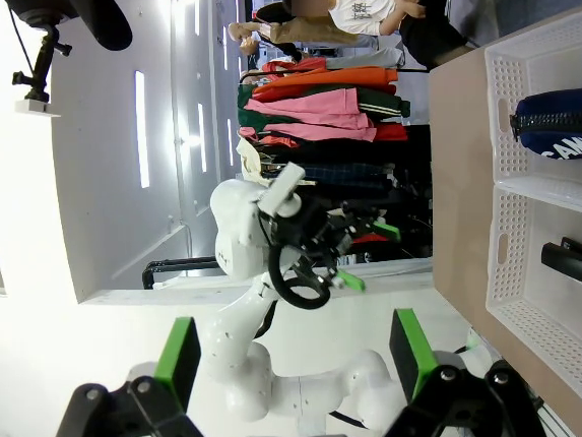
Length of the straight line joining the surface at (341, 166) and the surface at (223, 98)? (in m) 4.886 m
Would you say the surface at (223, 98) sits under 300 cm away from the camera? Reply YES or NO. NO
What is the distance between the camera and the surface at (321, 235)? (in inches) 20.3 in
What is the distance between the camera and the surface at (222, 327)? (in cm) 72.2 cm
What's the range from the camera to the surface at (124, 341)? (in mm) 1938 mm
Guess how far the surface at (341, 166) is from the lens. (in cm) 184.1 cm
